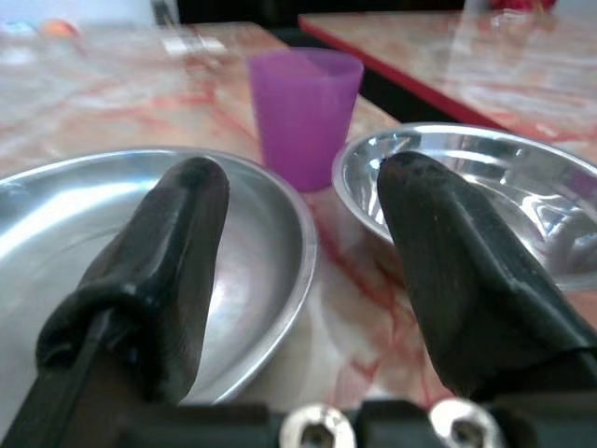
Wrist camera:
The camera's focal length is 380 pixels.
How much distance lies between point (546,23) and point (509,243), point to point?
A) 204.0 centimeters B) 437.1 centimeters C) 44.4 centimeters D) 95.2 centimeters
D)
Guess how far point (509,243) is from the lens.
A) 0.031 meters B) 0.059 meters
B)
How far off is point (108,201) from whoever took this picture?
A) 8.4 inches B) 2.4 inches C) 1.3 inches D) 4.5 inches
A)
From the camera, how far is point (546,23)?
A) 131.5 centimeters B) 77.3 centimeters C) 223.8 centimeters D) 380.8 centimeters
B)
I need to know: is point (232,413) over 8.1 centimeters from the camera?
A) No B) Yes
A)
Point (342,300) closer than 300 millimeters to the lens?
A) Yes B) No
A)
